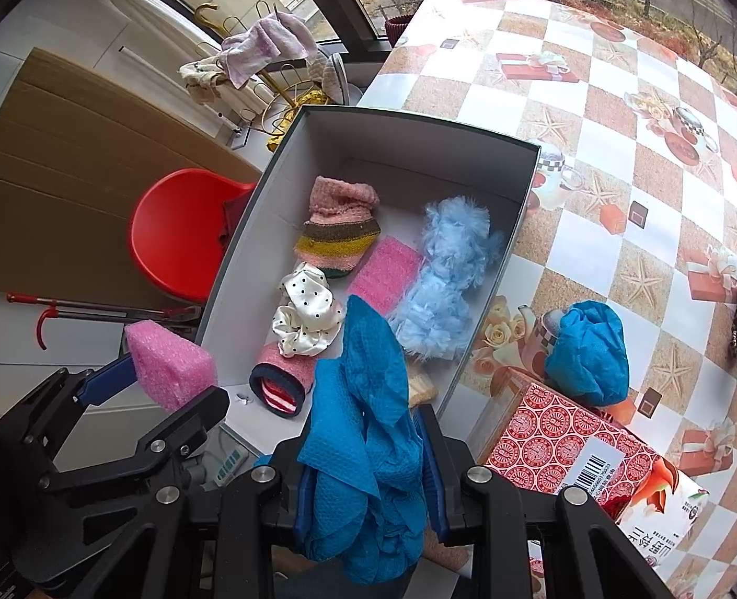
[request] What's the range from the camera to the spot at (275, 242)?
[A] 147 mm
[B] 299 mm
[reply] B
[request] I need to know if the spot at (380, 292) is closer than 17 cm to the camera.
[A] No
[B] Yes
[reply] A
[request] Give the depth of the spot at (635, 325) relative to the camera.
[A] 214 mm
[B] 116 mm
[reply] A
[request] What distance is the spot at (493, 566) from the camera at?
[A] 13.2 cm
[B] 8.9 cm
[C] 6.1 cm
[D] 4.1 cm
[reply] D
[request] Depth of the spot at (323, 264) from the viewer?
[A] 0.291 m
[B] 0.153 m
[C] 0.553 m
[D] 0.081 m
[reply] A
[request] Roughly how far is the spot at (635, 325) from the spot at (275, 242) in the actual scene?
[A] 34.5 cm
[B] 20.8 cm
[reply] A
